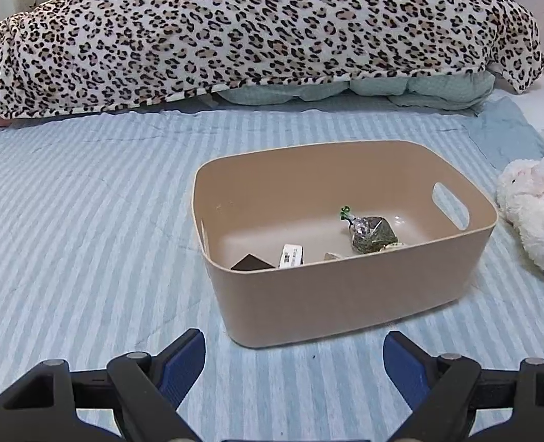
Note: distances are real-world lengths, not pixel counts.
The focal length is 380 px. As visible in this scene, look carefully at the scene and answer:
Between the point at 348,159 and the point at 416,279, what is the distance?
19.3cm

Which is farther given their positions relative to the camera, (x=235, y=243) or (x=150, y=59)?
(x=150, y=59)

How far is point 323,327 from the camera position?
34.3 cm

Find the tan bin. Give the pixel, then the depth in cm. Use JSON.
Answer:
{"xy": [347, 292], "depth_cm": 31.5}

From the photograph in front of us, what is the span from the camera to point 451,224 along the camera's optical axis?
42.2 centimetres

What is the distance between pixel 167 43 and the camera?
0.71 metres

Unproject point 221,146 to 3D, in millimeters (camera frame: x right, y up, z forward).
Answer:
(-90, 132, 673)

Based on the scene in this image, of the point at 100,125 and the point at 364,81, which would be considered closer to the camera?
the point at 100,125

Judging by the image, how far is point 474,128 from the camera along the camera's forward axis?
77.0 centimetres

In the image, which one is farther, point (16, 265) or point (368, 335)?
point (16, 265)

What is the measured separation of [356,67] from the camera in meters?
0.75

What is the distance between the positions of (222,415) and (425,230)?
0.34 metres

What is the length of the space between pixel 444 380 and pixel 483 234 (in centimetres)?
28.6

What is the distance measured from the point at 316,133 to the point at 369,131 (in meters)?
0.11

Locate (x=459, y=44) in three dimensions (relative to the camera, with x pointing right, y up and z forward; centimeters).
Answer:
(40.0, 39.3, 70.7)

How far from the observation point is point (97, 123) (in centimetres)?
75.5

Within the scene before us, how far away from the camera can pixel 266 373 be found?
332mm

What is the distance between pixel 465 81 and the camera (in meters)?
0.78
